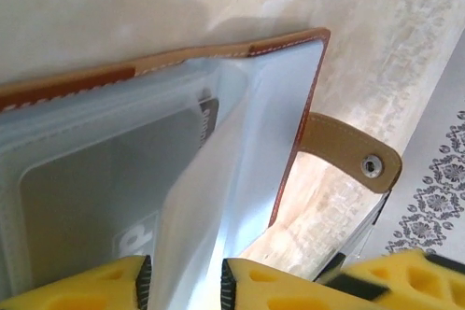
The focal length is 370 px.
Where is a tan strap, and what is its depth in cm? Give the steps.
Pixel: (340, 147)
Endpoints: (341, 169), (362, 131)
Span in the image = √((362 − 341)² + (169 − 131)²) = 43 px
Physical span ≈ 2.0 cm
Distance from the camera = focal length × physical span ÷ span in the image = 370 × 2.0 ÷ 43 = 17.2 cm
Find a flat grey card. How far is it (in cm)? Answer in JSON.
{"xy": [78, 193], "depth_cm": 7.1}
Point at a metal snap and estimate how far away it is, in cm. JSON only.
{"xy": [373, 163], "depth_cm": 15.7}
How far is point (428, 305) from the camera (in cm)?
11.0
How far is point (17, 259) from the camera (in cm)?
6.7
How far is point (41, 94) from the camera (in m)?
0.065
